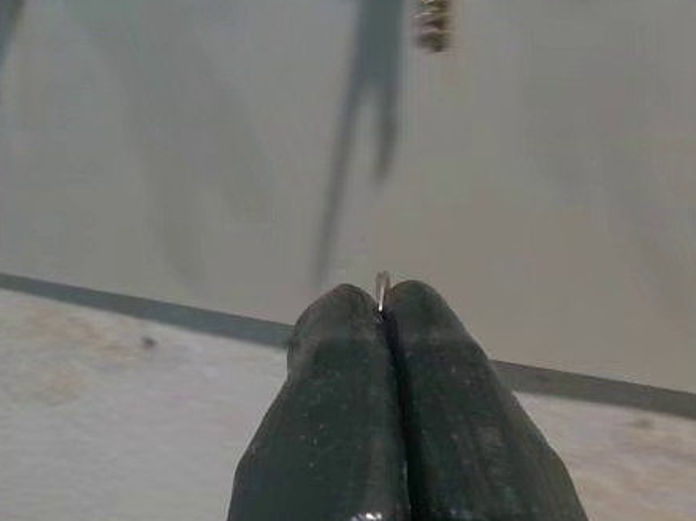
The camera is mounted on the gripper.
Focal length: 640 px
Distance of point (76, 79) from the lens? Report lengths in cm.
Approx. 20.2 centimeters.
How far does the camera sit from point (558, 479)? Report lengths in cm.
Approx. 6.6 centimeters.
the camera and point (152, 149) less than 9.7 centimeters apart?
No.
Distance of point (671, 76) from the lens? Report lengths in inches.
Approx. 6.7 inches.
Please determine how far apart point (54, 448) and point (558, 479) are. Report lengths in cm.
Approx. 24.5 centimeters.
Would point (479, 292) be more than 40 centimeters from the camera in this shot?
No.
